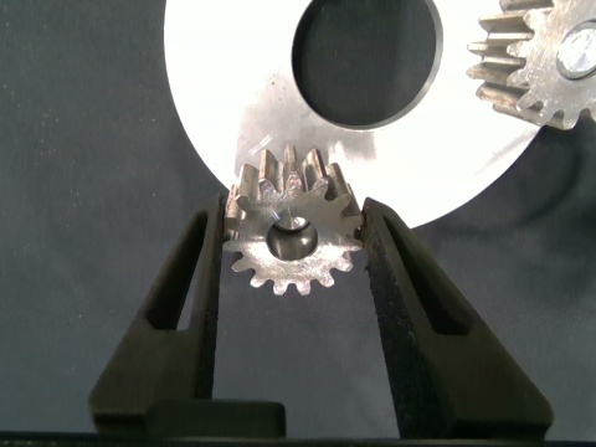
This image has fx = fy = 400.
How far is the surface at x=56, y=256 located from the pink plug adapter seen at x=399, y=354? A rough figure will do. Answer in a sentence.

This photo doesn't show any pink plug adapter.

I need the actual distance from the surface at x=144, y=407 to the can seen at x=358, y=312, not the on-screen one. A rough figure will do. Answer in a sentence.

I'd need a view that shows the can, and this one doesn't.

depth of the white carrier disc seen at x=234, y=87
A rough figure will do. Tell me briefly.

Close to 14 cm.

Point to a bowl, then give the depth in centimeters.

I don't see a bowl.

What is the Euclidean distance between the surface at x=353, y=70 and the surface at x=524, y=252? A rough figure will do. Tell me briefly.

Best guess: 11 cm.

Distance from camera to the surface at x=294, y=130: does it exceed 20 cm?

No.

